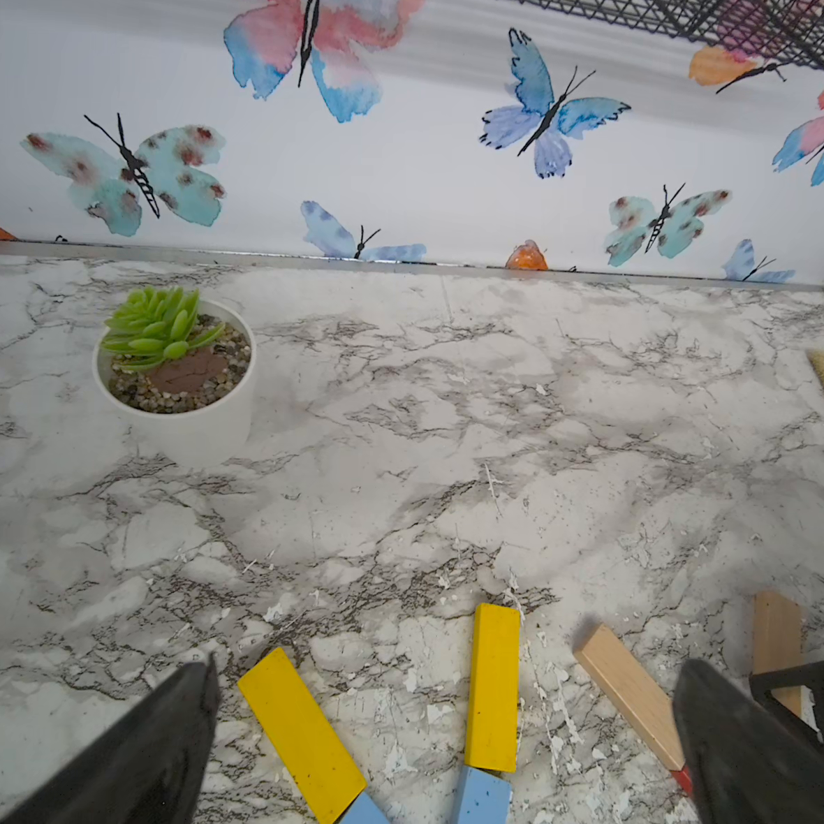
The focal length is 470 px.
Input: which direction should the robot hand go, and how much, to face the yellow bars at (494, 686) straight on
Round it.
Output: Right: 4 cm, down: 20 cm.
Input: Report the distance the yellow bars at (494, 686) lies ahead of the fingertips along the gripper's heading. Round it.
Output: 14 cm.
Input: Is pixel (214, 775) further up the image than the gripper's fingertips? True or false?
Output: False.
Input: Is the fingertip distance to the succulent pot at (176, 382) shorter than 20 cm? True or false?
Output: False.
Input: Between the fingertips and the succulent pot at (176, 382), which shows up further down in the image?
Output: The fingertips.
